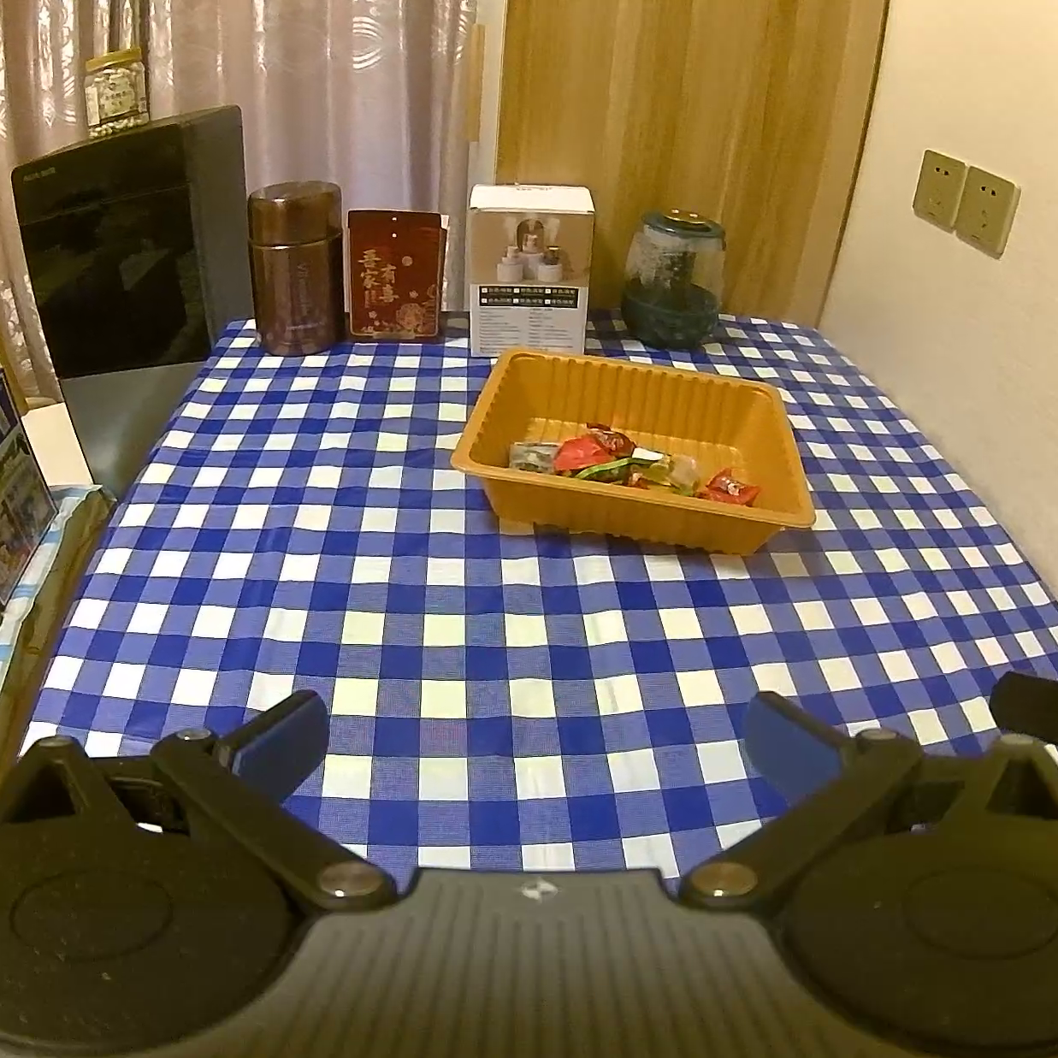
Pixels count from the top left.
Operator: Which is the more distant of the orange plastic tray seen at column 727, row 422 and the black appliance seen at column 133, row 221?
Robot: black appliance
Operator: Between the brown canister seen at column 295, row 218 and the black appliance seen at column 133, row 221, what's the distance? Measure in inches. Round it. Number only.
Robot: 14
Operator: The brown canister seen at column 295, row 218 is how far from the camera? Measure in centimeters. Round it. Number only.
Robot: 61
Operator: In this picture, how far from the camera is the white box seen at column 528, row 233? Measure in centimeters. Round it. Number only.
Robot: 63
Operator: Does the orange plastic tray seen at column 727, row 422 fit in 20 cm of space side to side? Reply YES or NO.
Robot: NO
